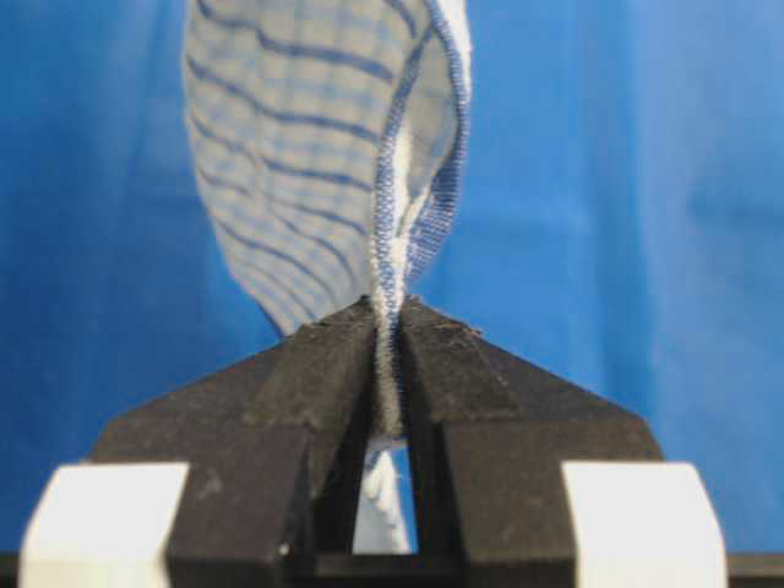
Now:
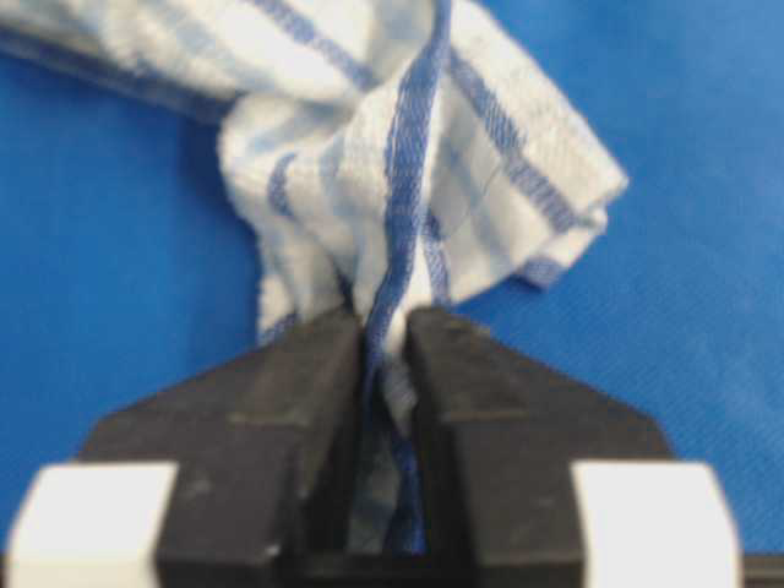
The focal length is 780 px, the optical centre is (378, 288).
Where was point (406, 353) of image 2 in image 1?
moved
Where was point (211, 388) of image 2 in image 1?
on the gripper
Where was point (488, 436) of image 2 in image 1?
on the gripper
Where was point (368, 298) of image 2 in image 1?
moved
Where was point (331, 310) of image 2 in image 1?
moved
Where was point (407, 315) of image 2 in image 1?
moved
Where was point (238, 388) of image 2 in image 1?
on the gripper
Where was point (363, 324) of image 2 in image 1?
moved
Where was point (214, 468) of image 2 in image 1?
on the gripper
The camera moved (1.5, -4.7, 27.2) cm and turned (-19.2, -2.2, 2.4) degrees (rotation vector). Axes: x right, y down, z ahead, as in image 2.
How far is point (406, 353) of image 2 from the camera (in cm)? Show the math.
In image 1: it moved, so can't triangulate
Depth by eye ~ 12.2 cm
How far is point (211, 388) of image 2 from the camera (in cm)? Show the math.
In image 1: it moves with the camera, so can't triangulate
Depth by eye ~ 9.0 cm
